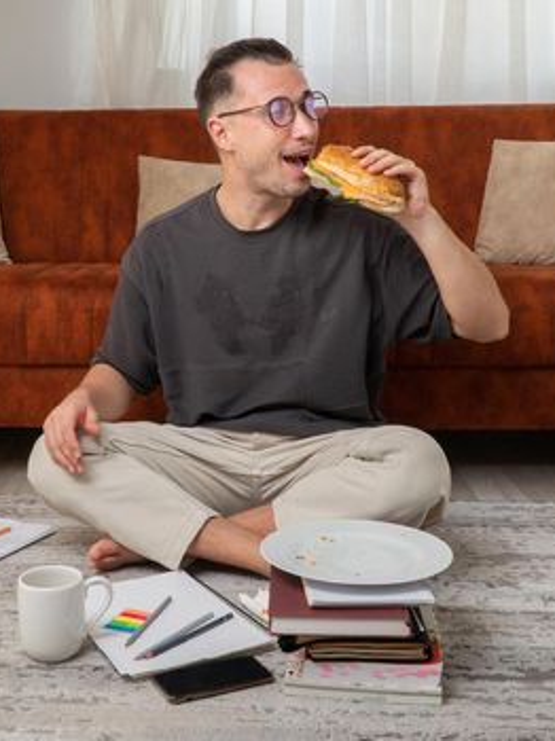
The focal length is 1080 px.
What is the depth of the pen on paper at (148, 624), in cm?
158.3
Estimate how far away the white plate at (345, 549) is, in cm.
147.6
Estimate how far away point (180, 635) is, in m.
1.539
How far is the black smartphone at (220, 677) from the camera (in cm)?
143.9
